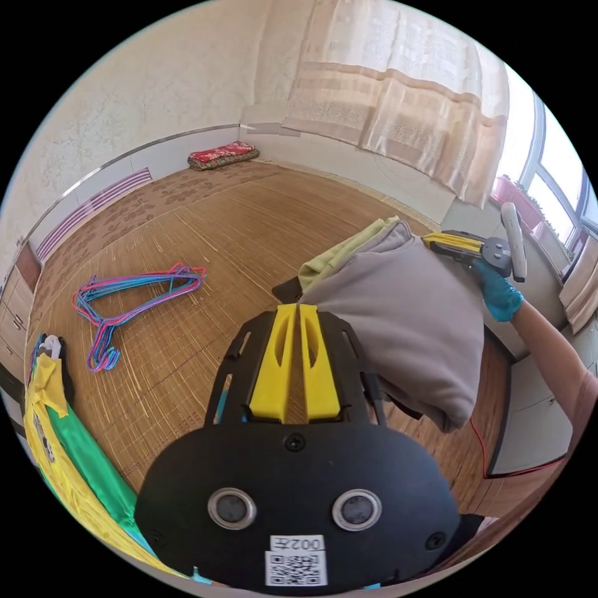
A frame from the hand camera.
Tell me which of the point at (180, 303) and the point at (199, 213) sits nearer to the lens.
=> the point at (180, 303)
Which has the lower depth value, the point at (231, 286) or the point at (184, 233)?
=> the point at (231, 286)
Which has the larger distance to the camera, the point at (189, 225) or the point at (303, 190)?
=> the point at (303, 190)
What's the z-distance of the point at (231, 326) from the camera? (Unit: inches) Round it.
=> 14 inches
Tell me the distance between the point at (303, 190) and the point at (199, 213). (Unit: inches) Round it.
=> 21 inches
